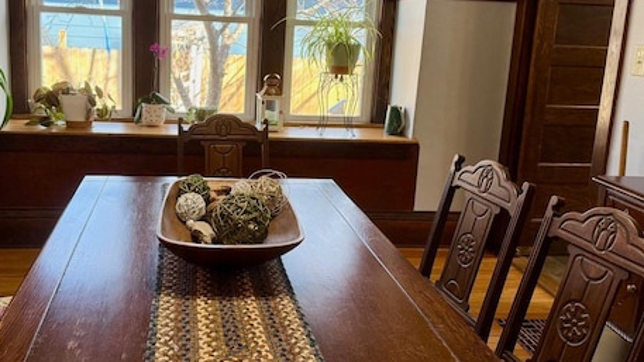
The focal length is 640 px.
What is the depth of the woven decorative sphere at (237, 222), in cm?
144.0
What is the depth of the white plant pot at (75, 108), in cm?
366.2
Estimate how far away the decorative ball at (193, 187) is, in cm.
175.9
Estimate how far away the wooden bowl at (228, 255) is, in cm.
141.6
